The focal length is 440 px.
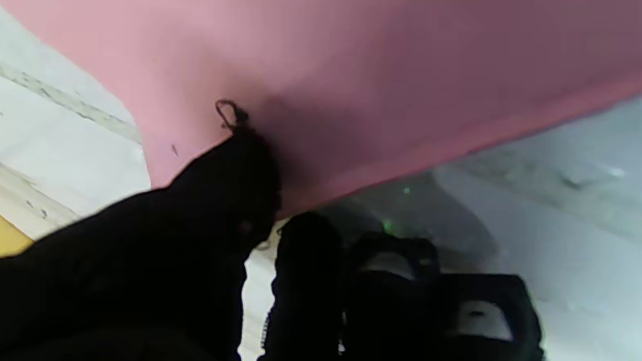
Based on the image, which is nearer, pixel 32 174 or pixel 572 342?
pixel 572 342

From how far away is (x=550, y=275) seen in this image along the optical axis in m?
0.10

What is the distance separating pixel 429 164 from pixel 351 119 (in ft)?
0.06

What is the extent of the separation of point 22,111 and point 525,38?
0.609ft

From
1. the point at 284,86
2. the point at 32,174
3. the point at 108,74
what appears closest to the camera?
the point at 284,86

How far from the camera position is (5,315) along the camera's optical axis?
0.05 meters

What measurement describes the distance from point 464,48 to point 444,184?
1.20 inches

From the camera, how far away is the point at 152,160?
150 millimetres

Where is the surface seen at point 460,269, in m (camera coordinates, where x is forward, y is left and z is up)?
(0.116, -0.035, -0.023)

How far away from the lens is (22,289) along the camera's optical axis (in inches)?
2.22

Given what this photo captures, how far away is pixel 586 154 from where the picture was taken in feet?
0.27

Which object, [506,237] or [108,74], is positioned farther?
[108,74]

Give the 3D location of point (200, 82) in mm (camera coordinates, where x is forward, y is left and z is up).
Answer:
(114, 32, 26)

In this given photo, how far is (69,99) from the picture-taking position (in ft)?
0.48

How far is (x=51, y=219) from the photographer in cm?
26.8

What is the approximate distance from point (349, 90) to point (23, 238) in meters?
0.35

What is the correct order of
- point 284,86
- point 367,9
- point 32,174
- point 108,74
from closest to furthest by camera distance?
point 367,9 < point 284,86 < point 108,74 < point 32,174

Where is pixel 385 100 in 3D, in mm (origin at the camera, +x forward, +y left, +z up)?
(94, -12, 16)

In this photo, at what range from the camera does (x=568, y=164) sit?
8.3 cm

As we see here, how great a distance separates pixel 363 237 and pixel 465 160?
3.9cm

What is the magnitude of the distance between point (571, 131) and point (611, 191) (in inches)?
0.54

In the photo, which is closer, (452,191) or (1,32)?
(452,191)

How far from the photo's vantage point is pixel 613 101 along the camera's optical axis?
74 mm
